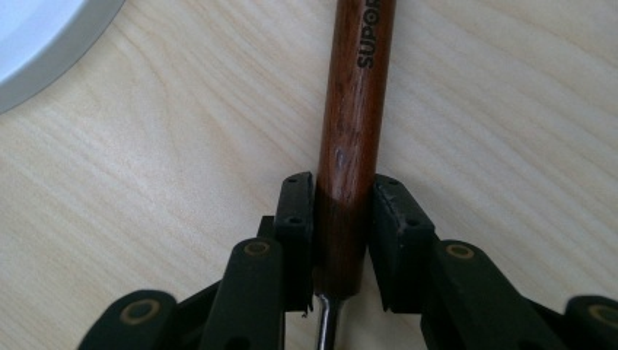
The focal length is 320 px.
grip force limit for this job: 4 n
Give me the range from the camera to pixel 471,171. 10.8 centimeters
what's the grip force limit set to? 4 n
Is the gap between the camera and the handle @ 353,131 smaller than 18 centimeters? yep
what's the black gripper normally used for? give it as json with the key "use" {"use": "grasping and holding objects"}
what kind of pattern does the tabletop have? pale wood grain
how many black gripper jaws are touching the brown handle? there are two jaws touching it.
